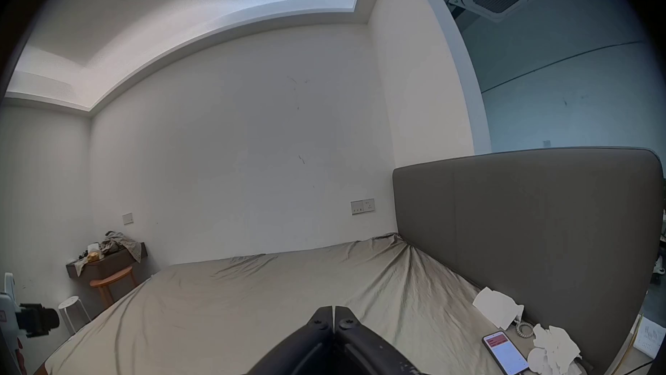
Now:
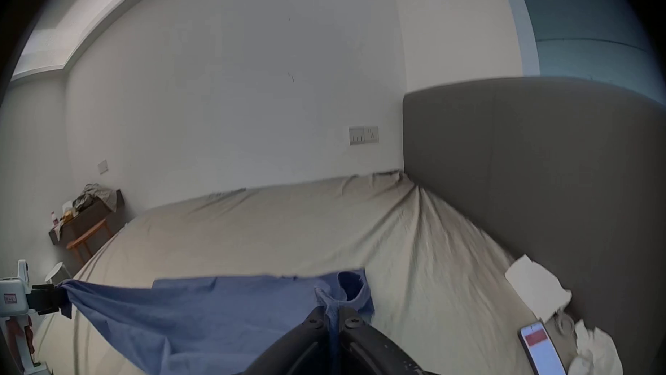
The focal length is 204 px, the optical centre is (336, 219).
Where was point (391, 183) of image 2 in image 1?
[387, 245]
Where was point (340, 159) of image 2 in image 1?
[344, 227]
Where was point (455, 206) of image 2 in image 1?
[437, 259]
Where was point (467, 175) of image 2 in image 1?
[442, 234]
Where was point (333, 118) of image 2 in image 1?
[337, 194]
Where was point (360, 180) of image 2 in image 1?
[362, 245]
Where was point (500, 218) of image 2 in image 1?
[467, 263]
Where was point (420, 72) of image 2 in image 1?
[404, 150]
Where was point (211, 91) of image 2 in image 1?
[235, 169]
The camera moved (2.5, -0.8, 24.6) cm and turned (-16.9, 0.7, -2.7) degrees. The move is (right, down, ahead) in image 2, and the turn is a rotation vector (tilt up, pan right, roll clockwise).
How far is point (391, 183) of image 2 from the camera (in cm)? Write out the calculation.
In image 1: (387, 245)
Lens distortion: small
Without the rotation = (387, 245) rotated by (16.9, -0.7, 2.7) degrees = (385, 187)
Disparity in x = 385 - 391 = -6 px, too small to triangulate
Depth ≈ 107.7 cm
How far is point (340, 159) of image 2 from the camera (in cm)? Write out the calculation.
In image 1: (344, 227)
Lens distortion: small
Without the rotation = (344, 227) rotated by (16.9, -0.7, 2.7) degrees = (343, 166)
Disparity in y = 166 - 159 = 7 px, too small to triangulate
Depth ≈ 121.0 cm
